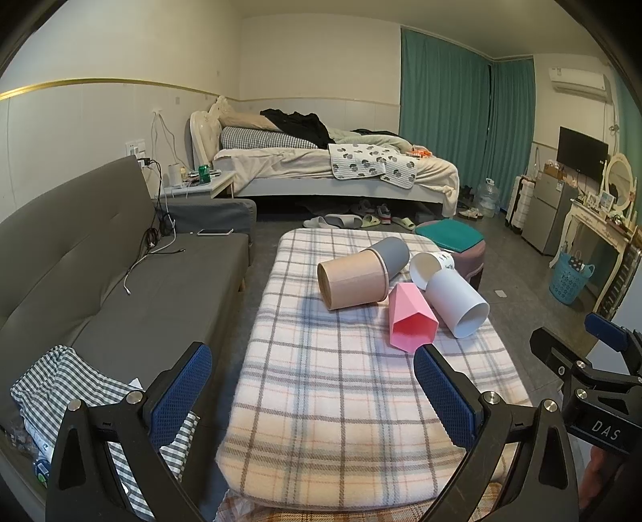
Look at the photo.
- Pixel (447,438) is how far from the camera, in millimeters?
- 198 mm.
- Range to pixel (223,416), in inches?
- 22.8 in.
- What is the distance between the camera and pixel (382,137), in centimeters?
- 194.8 cm.
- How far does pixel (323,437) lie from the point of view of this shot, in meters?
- 0.213 m.
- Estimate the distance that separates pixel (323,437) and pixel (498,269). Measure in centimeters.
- 184.7 cm.
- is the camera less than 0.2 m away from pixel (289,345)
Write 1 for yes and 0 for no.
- 0
